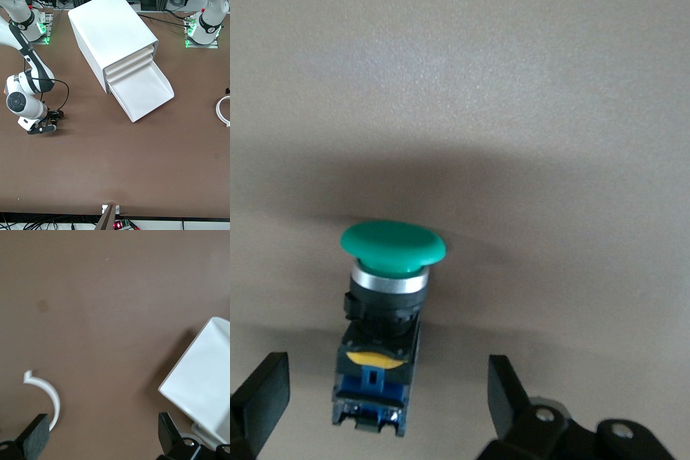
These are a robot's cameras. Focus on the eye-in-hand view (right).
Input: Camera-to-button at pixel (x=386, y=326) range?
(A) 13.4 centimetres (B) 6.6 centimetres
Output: A
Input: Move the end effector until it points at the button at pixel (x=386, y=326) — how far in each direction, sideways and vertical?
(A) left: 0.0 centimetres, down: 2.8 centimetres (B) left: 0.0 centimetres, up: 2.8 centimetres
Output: B
